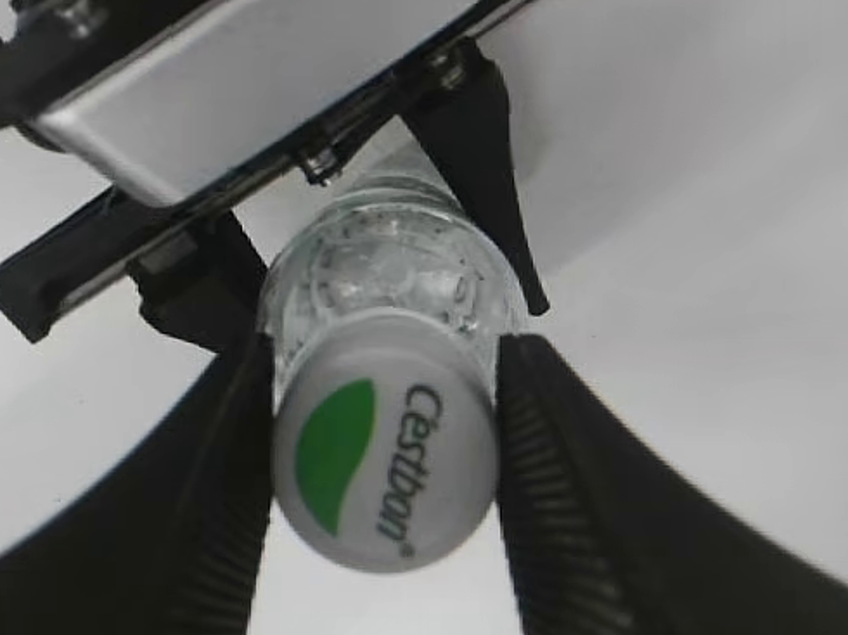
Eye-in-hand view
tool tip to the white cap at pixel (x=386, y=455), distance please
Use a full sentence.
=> Right now, the white cap at pixel (x=386, y=455) is 17 mm from the gripper tips.
